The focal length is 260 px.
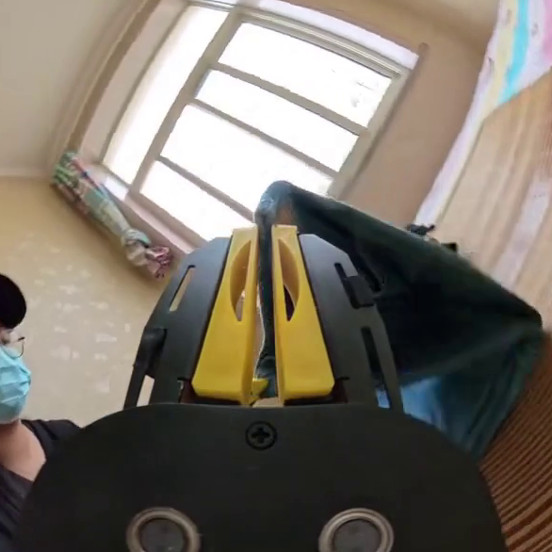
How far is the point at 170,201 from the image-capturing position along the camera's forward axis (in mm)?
1733

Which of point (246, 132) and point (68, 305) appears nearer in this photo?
point (68, 305)

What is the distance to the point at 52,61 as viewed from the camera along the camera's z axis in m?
1.053

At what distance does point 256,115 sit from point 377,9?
3.405 feet

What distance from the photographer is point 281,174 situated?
58.97 inches

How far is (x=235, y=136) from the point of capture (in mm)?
1525

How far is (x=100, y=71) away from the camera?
132.9 cm

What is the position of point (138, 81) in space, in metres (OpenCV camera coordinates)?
(-1.121, -1.549, 1.575)

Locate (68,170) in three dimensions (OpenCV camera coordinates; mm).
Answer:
(-1606, -762, 1531)

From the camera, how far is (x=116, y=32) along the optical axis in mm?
1208

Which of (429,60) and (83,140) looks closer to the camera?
(429,60)

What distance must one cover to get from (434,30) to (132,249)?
7.484ft

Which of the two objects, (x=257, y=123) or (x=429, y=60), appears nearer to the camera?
(x=429, y=60)

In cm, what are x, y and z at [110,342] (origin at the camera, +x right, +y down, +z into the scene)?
(-75.7, 33.5, 107.8)

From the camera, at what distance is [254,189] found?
1.560m

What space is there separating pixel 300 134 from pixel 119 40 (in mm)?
1627

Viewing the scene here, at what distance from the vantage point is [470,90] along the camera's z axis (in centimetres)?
98.1

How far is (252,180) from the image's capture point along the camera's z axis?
5.086ft

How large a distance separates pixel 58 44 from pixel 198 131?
1.362 metres

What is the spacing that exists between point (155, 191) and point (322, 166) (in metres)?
1.209

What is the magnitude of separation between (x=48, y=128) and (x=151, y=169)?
1041 millimetres
